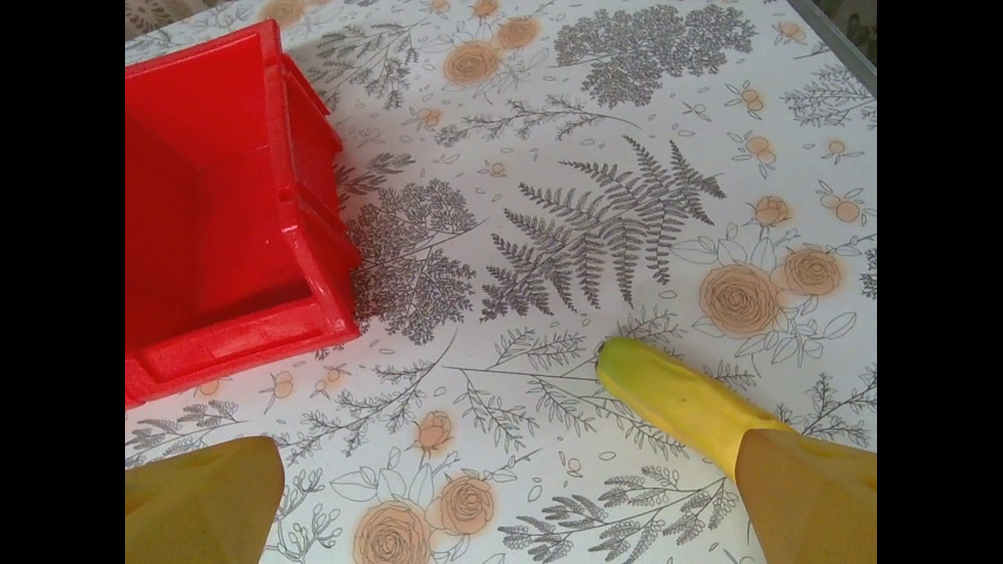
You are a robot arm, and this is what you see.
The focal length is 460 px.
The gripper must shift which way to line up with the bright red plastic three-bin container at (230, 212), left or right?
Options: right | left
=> left
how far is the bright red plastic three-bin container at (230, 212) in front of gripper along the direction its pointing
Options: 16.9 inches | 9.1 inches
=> 9.1 inches
